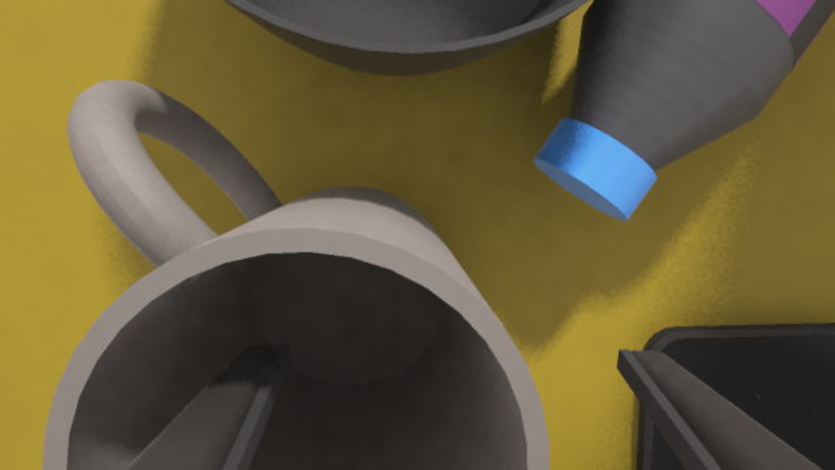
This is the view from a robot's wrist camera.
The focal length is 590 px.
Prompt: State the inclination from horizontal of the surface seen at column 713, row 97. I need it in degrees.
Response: 32

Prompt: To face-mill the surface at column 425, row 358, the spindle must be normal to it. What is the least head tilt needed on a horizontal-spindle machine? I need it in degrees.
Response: 1

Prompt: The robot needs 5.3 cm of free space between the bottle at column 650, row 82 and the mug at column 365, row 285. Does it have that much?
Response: no

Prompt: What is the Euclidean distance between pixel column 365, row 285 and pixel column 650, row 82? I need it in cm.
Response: 9.9

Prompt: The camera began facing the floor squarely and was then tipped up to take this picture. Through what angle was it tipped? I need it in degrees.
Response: 8

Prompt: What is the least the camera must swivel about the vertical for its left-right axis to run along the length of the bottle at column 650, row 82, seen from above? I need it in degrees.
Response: 56

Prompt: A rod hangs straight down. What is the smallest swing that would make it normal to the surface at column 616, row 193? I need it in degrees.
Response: 16

